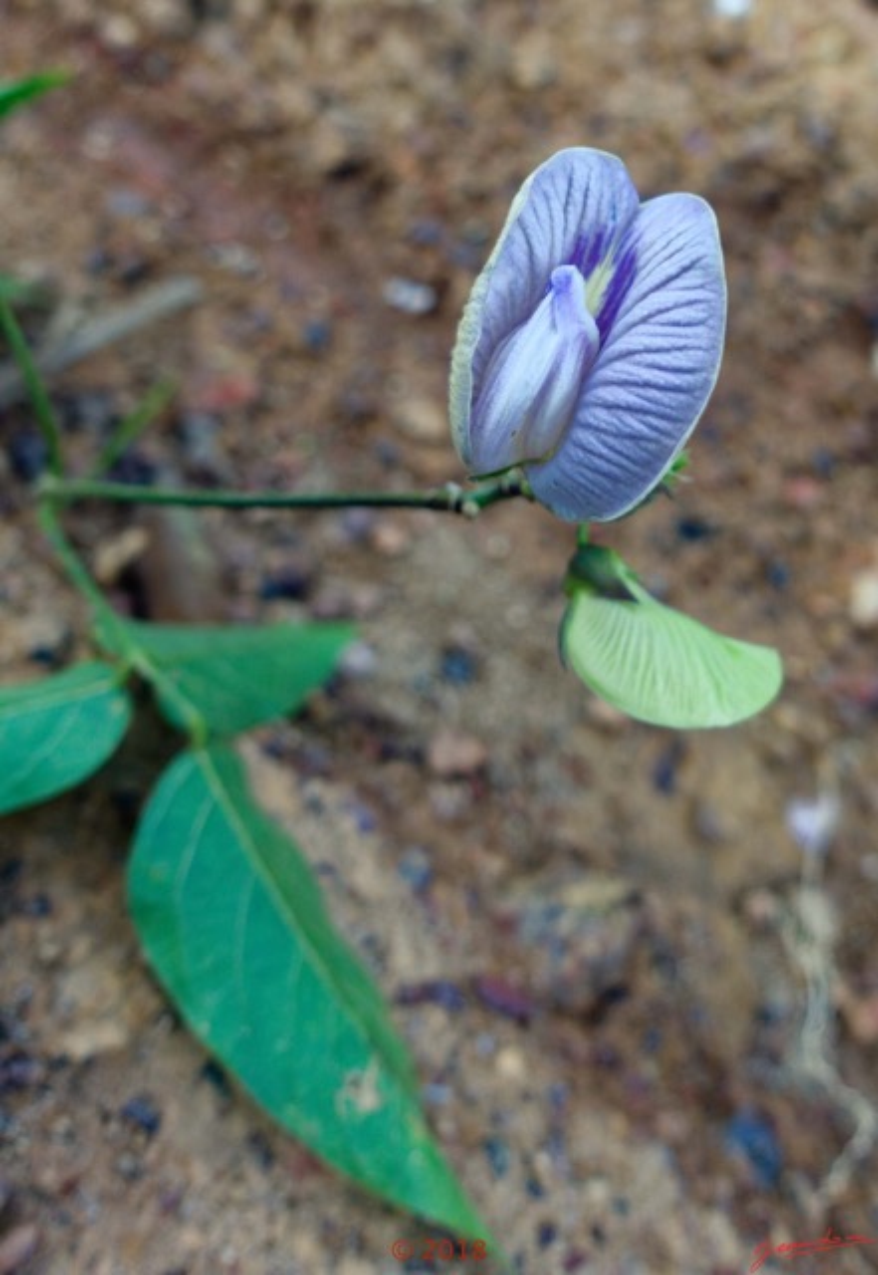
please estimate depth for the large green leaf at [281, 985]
19.3 centimetres

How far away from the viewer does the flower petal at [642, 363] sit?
16.2 centimetres

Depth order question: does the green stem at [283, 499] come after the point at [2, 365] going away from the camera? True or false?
false

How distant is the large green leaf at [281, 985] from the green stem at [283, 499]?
5.1 centimetres

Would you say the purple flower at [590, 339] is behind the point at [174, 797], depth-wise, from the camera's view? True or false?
false

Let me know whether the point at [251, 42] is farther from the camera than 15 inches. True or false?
false

